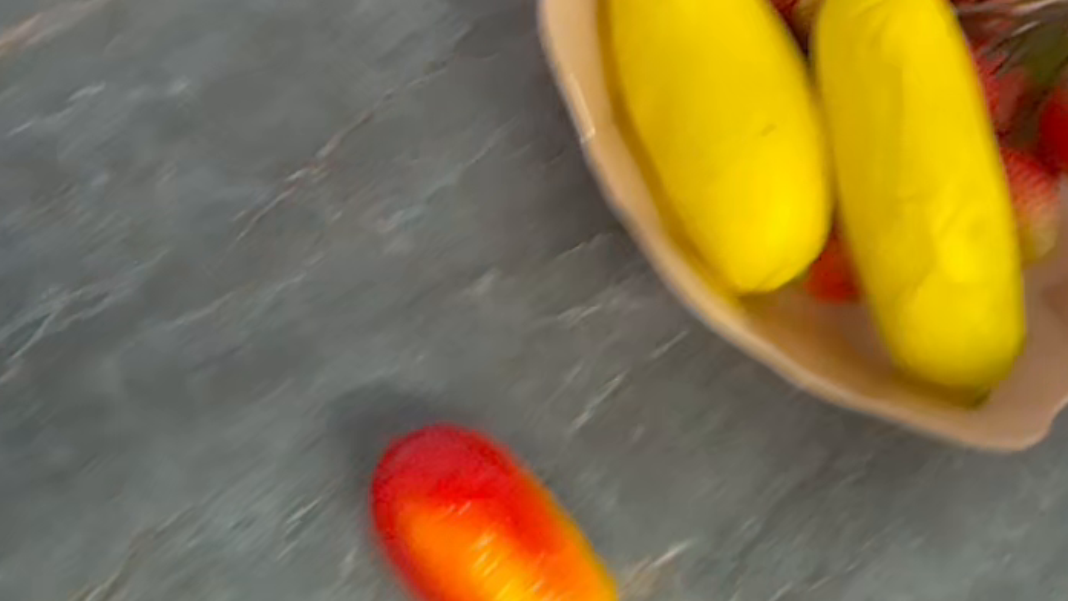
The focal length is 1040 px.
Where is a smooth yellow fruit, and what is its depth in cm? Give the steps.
Position in the image: (708, 69)
Opposite edges: (634, 138), (803, 62)
Span in the image = sqrt((803 - 634)**2 + (138 - 62)**2) = 185 px
Physical span ~ 5.6 cm
Distance = focal length * physical span / span in the image = 1040 * 5.6 / 185 = 31.5 cm
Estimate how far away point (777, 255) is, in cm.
31.3
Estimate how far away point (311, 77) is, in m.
0.365
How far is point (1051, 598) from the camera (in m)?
0.359
